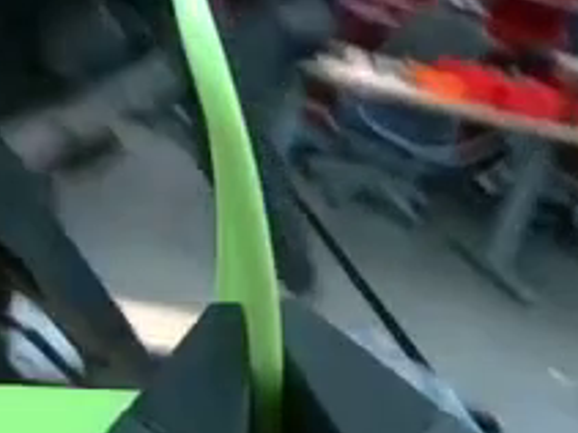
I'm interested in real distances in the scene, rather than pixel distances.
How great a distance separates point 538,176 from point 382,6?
112.3 cm

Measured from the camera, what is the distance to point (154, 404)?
3.02 inches

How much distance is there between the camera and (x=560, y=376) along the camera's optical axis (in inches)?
120.99

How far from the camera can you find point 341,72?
122.31 inches

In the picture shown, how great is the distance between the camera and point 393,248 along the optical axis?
374.2 centimetres

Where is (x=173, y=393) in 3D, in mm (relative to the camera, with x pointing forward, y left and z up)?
(79, 10, -16)

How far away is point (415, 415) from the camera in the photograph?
0.254ft

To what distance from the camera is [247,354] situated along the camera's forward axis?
9.1cm

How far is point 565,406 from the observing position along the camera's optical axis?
9.459 feet

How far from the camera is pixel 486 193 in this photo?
3.93 m

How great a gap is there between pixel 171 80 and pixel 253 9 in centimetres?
3.1

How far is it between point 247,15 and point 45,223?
0.08 m

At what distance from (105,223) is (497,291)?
5.137ft

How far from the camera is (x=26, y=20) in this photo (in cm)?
23.4

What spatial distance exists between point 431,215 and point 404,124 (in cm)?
59.4

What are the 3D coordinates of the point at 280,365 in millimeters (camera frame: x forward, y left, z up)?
(90, 1, -15)

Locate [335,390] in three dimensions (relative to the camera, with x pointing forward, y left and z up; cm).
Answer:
(8.1, -0.4, -1.5)
